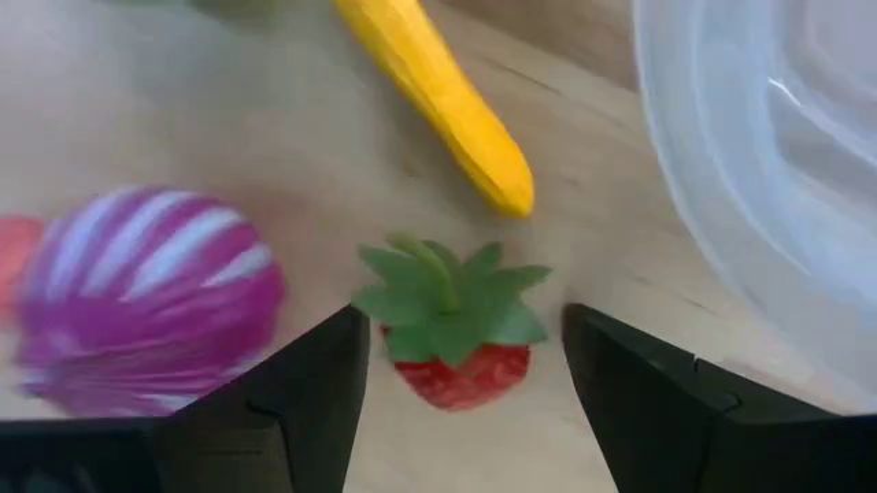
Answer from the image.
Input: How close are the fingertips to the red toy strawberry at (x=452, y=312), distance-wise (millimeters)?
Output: about 8 millimeters
